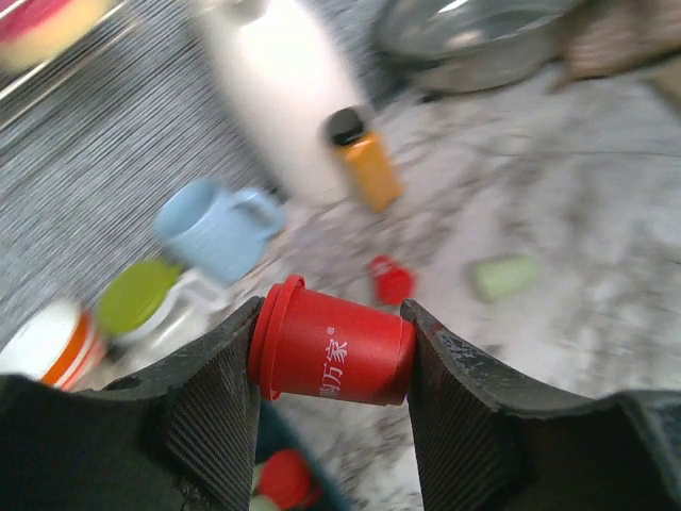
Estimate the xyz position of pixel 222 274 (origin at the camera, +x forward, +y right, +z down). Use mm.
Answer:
(449, -126, 18)

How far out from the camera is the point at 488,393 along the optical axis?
0.068 m

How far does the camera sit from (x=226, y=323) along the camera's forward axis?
116mm

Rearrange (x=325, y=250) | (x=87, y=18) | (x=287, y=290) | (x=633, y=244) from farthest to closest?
(x=325, y=250) → (x=633, y=244) → (x=87, y=18) → (x=287, y=290)

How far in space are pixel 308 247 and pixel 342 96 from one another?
162 millimetres

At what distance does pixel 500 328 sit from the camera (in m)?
0.323

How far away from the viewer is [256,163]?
56.7 centimetres

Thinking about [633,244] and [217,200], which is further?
[217,200]

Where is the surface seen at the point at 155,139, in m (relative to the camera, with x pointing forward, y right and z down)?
(0.479, -0.213, -0.135)

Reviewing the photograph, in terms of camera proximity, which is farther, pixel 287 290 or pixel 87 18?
pixel 87 18

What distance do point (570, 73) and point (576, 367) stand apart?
335 millimetres

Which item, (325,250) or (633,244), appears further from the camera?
(325,250)

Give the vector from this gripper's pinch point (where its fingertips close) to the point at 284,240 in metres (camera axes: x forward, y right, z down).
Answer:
(0.336, -0.058, -0.038)

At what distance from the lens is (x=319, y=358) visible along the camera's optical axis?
109 mm

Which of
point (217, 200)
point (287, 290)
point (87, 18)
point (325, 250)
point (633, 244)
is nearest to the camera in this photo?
point (287, 290)

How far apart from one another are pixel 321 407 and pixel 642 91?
0.428 metres

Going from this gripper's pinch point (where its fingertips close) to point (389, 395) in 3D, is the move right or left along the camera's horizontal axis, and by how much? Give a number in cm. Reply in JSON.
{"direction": "right", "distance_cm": 2.0}

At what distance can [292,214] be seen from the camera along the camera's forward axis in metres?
0.508

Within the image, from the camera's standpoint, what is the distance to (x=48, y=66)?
1.256 feet

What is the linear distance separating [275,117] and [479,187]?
0.213m

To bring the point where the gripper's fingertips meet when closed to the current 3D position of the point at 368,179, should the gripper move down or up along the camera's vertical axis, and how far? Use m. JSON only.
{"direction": "up", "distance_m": 0.095}

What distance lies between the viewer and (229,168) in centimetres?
54.6

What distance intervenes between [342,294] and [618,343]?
227 millimetres

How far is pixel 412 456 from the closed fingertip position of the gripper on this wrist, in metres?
0.198

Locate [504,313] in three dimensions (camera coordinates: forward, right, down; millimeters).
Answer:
(328, 130, 45)

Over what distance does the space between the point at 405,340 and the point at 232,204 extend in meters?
0.348

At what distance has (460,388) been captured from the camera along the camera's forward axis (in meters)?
0.075
